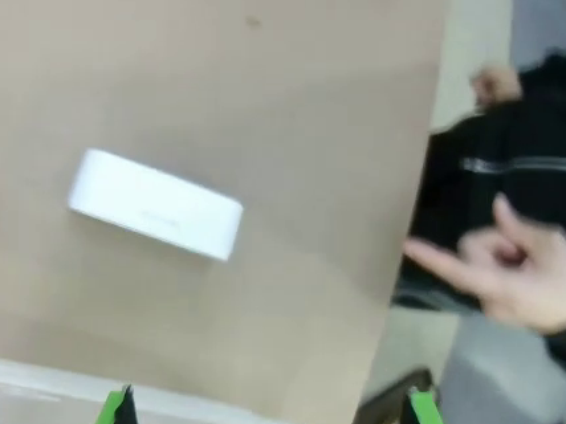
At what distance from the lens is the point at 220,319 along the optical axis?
44.6cm

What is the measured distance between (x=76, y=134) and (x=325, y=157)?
248mm

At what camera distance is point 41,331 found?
373mm

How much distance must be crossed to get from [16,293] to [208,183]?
20.1cm

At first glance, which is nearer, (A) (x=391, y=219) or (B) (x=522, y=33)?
(A) (x=391, y=219)

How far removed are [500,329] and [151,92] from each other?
197.4 cm

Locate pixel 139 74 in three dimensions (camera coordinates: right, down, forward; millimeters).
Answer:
(-129, -128, 417)

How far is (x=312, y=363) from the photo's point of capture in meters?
0.488

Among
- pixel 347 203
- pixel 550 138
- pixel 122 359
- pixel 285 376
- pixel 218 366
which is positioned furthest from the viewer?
pixel 550 138

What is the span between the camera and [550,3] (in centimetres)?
218.6

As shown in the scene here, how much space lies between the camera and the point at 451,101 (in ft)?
5.888

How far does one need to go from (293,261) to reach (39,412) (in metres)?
0.287

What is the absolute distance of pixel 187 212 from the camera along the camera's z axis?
363mm

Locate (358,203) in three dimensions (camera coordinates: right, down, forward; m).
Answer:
(0.081, -0.010, 0.514)

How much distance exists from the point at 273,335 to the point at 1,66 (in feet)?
1.201

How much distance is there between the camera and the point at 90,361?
15.38 inches

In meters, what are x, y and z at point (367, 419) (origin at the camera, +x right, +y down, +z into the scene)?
(0.311, 0.723, 1.570)

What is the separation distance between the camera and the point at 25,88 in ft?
1.219

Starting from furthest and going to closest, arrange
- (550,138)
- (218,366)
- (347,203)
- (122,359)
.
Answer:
(550,138)
(347,203)
(218,366)
(122,359)

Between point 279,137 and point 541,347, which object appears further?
point 541,347

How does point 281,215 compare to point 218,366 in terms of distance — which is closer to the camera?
point 218,366

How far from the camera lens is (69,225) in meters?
0.387
